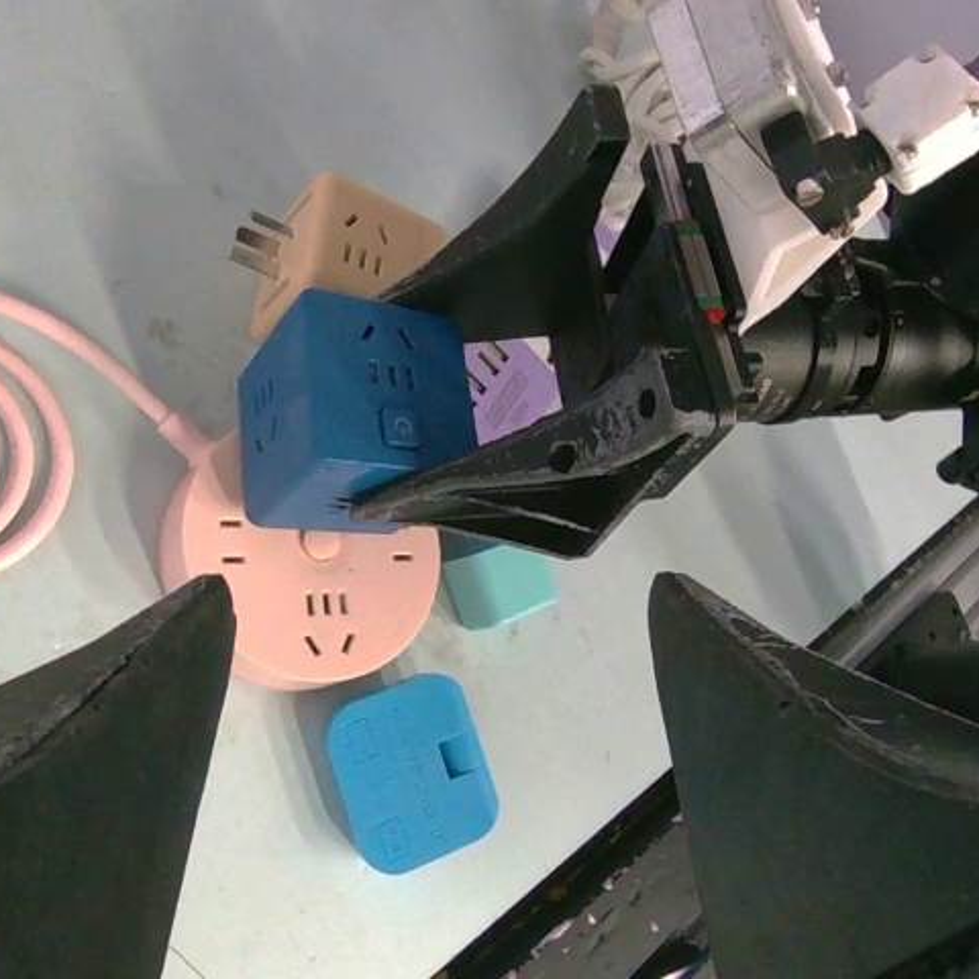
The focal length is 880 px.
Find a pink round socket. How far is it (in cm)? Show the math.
Position in the image: (329, 590)
Endpoints: (166, 522), (410, 639)
Size in the image = √((410 − 166)² + (639 − 522)²) = 271 px
Physical size ≈ 9.8 cm
Distance = focal length × physical size / size in the image = 880 × 9.8 / 271 = 31.8 cm
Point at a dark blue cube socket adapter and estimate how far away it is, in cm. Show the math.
Position in the image: (353, 398)
Endpoints: (239, 410), (470, 410)
Size in the image = 470 − 239 = 231 px
Physical size ≈ 7.5 cm
Distance = focal length × physical size / size in the image = 880 × 7.5 / 231 = 28.6 cm
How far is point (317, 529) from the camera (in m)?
0.289
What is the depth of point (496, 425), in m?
0.378
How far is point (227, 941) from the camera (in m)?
0.295
